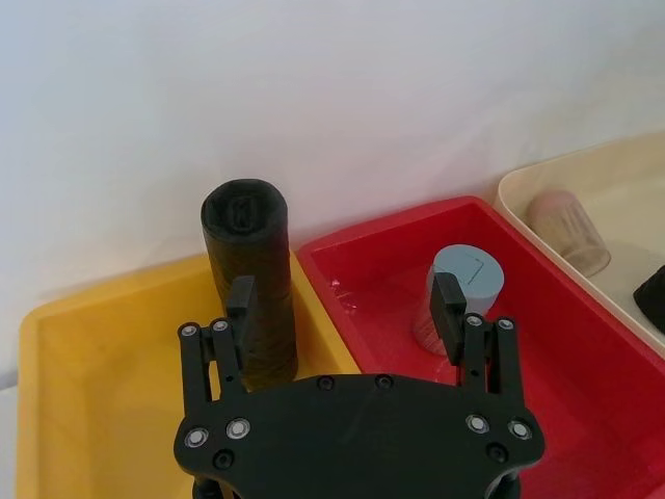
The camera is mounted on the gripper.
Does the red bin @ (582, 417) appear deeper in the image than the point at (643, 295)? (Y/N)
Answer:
N
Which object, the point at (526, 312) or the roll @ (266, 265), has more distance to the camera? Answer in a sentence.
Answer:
The point at (526, 312) is the farther one.
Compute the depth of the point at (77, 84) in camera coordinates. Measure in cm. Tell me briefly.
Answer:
Maybe 18.8 cm.
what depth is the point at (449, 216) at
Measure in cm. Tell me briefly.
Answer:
36.9 cm or so.
